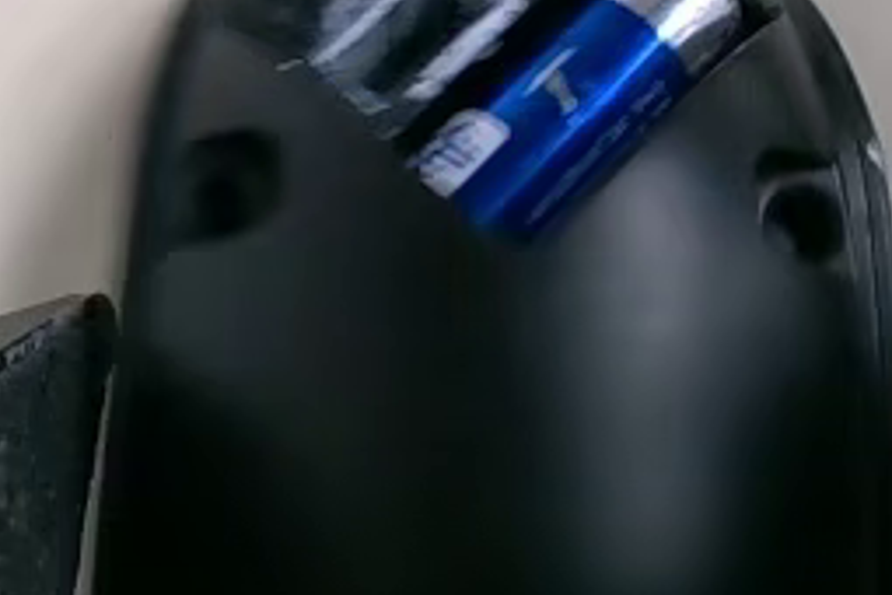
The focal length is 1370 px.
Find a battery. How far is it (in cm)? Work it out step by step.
Location: (522, 159)
Endpoints: (546, 48), (632, 144)
Apparent span = √((632 - 546)² + (144 - 48)²) = 129 px
Physical span ≈ 1.0 cm
Distance from the camera = focal length × physical span / apparent span = 1370 × 1.0 / 129 = 10.6 cm
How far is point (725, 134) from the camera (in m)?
0.108
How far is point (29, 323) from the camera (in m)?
0.092
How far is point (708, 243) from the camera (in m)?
0.104
